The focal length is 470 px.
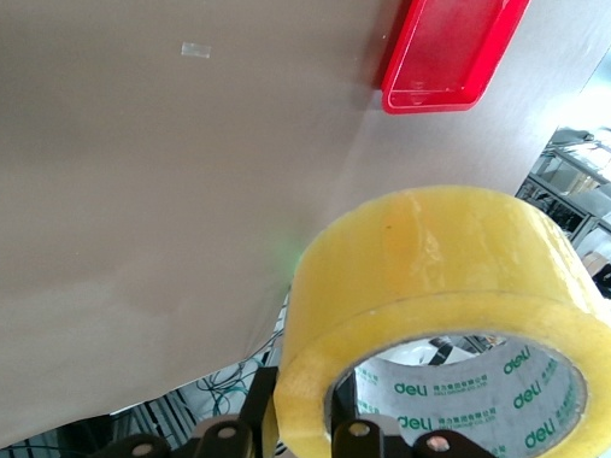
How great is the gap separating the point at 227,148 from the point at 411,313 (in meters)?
0.526

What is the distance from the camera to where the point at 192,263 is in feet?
2.322

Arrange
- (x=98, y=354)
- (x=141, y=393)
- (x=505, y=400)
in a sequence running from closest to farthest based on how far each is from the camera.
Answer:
(x=505, y=400) < (x=98, y=354) < (x=141, y=393)

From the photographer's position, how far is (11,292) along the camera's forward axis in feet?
1.802

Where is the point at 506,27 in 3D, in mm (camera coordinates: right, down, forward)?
(352, -354, 784)

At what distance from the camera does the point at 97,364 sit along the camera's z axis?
725 millimetres

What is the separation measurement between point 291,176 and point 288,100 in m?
0.135

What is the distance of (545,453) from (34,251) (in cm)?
54.1

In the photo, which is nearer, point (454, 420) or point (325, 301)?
point (325, 301)

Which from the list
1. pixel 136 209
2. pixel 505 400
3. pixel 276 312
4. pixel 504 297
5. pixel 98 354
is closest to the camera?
pixel 504 297

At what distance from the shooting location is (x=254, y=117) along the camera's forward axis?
59.9 cm

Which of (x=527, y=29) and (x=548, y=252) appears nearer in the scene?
(x=548, y=252)

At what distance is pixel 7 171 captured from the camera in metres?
0.460

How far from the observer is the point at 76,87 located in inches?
17.57

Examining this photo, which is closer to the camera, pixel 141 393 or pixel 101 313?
pixel 101 313

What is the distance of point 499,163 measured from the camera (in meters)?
1.190

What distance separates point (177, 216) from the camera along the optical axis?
631 mm

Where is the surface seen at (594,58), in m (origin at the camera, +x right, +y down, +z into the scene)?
(0.743, -0.438, 1.136)

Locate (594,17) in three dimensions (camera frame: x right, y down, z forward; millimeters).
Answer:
(649, -475, 990)

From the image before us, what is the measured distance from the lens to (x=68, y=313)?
2.045ft

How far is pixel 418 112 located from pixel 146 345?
23.09 inches

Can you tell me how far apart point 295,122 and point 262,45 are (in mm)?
135
